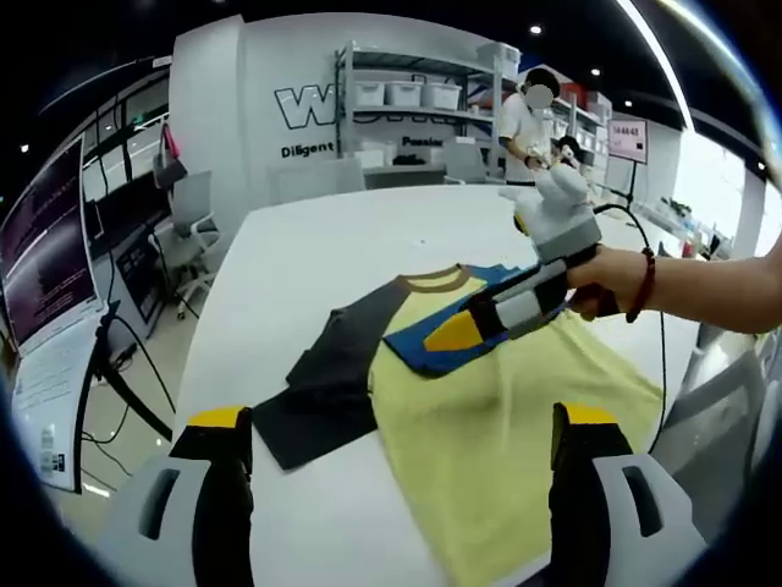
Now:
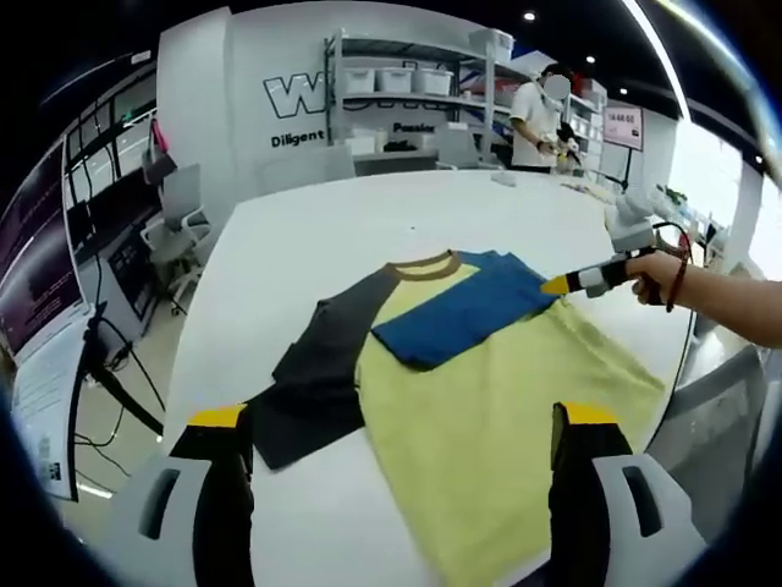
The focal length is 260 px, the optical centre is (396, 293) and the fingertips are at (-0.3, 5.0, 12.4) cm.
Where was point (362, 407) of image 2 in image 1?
[375, 412]
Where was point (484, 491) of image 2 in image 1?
[491, 492]
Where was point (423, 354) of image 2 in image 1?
[433, 362]
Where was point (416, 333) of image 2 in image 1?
[426, 342]
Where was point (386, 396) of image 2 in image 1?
[398, 402]
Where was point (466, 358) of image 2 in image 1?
[475, 366]
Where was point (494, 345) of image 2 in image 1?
[501, 354]
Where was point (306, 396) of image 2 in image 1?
[319, 401]
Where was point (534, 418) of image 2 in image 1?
[540, 424]
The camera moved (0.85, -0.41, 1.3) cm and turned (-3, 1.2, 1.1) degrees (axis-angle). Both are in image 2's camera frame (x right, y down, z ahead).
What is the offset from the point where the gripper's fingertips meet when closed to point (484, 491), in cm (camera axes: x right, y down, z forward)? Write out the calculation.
Match in image 1: (491, 492)
Lens distortion: too large to triangulate
Depth by eye ≈ 16.5 cm
Right of the camera ≈ 7.5 cm
Down from the camera ≈ 16.9 cm
Offset = (right, down, depth) - fingertips = (7.5, 16.9, 16.5) - (-0.3, 5.0, 12.4) = (7.8, 11.9, 4.1) cm
Would the fingertips close on that exact spot? no
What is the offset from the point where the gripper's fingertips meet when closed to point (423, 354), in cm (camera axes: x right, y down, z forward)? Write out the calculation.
Match in image 1: (433, 362)
Lens distortion: small
With the camera's turn undone = (433, 362) rotated by (3, -1.2, -1.1) degrees = (428, 347)
Parallax in y = 347 - 354 = -7 px, too small to triangulate
Depth by eye ≈ 28.6 cm
Right of the camera = (x - centre x) × depth / focal length = (423 - 396) × 28.6 / 260 = 3.0 cm
Down from the camera = (y - centre y) × depth / focal length = (354 - 293) × 28.6 / 260 = 6.7 cm
Offset = (right, down, depth) - fingertips = (3.0, 6.7, 28.6) - (-0.3, 5.0, 12.4) = (3.3, 1.7, 16.2) cm
Would the fingertips close on that exact spot? no
